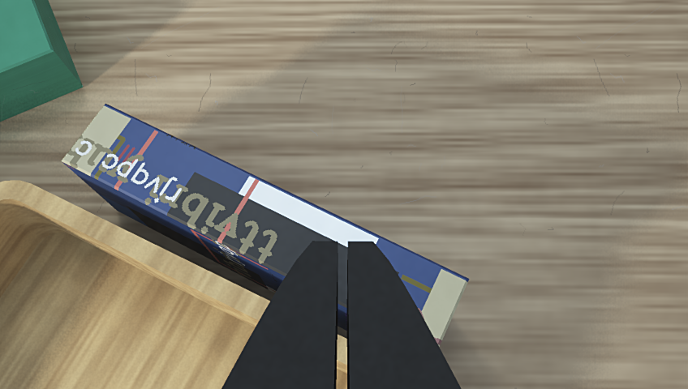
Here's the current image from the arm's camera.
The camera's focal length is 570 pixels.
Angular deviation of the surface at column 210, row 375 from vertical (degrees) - 90°
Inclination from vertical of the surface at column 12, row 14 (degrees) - 90°
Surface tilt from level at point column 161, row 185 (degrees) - 0°
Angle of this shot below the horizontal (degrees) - 68°
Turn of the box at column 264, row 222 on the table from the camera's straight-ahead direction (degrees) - 60°
